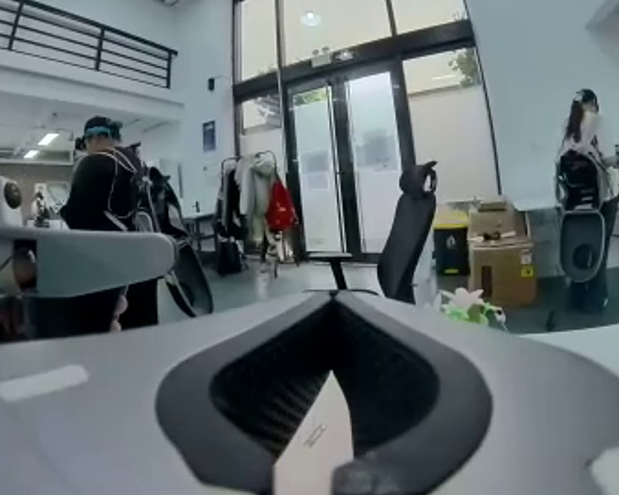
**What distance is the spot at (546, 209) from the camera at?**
Around 1655 mm.

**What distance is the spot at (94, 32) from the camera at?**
Around 2583 mm.

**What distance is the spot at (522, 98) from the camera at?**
Around 1870 mm.

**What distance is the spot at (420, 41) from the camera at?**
Around 2270 mm.

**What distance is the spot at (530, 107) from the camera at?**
Around 1858 mm.

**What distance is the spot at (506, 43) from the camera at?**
Around 1754 mm.

